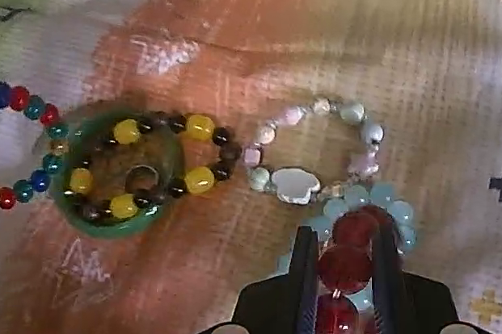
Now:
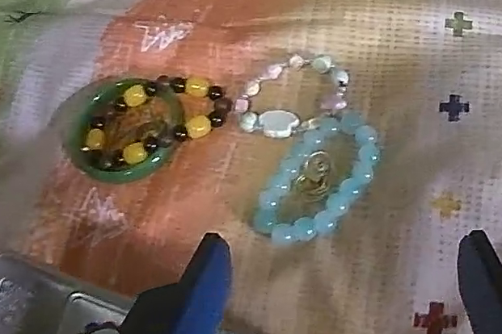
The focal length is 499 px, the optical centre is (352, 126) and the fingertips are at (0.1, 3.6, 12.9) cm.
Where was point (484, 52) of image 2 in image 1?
out of view
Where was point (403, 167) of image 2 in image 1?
[440, 256]
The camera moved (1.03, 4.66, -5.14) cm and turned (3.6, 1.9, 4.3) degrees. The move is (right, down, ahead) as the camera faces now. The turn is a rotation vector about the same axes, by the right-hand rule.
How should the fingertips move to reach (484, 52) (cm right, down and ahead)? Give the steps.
In image 1: out of view, so can't triangulate
Estimated depth ≈ 28.6 cm
Right of the camera ≈ 7.8 cm
Down from the camera ≈ -4.4 cm
Offset = (right, down, depth) - fingertips = (7.8, -4.4, 28.6) - (0.1, 3.6, 12.9) = (7.7, -8.0, 15.7) cm
Between the fingers? no
